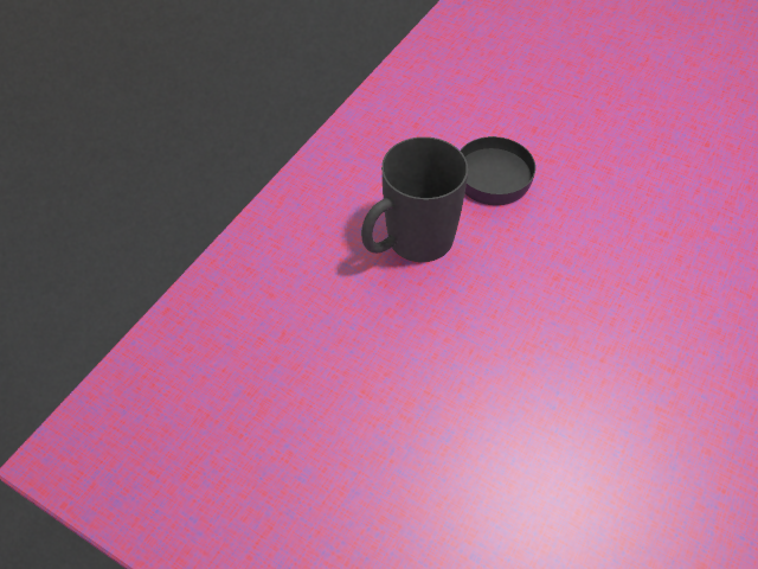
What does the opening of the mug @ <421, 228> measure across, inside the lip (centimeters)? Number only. 7.1
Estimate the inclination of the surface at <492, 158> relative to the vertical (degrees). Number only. 90
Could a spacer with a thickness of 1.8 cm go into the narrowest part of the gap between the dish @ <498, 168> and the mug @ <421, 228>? yep
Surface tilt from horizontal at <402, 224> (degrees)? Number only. 87
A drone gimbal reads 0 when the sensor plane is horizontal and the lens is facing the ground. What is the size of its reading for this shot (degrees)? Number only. 35
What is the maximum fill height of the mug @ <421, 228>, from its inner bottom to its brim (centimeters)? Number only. 9.1
